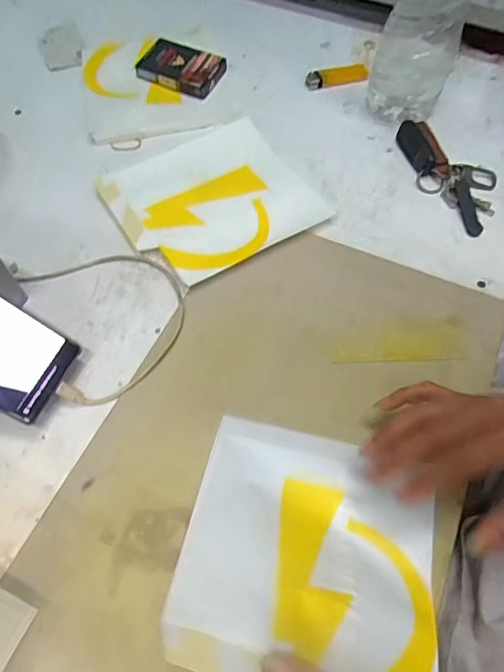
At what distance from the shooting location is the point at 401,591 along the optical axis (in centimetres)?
32.4

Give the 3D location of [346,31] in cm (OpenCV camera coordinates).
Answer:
(13.4, -43.4, 67.7)

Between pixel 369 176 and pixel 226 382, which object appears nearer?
pixel 226 382

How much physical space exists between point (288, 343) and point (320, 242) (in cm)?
12.1

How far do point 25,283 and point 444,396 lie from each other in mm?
390

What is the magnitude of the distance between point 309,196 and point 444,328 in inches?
7.97

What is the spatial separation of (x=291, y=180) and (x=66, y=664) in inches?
18.59

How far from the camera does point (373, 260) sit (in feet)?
1.563

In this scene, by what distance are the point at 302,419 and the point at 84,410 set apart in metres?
0.181

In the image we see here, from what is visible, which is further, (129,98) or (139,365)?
(129,98)

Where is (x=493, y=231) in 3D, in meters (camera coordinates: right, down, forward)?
(0.252, -0.109, 0.497)

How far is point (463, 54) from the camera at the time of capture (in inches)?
25.23

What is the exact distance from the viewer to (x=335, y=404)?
401 millimetres

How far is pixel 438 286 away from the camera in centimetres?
46.5

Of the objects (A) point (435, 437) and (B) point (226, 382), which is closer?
(A) point (435, 437)

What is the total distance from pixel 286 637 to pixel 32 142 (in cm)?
56.4

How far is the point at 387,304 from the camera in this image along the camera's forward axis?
459mm

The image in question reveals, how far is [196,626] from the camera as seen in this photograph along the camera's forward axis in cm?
24.7

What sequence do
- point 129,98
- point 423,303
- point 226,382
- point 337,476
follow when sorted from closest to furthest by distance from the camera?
point 337,476, point 226,382, point 423,303, point 129,98

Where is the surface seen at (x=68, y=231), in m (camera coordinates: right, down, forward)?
(-0.193, -0.110, 0.503)

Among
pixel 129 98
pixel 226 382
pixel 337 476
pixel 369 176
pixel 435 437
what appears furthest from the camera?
pixel 129 98

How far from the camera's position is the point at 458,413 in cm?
32.3

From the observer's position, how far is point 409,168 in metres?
0.538
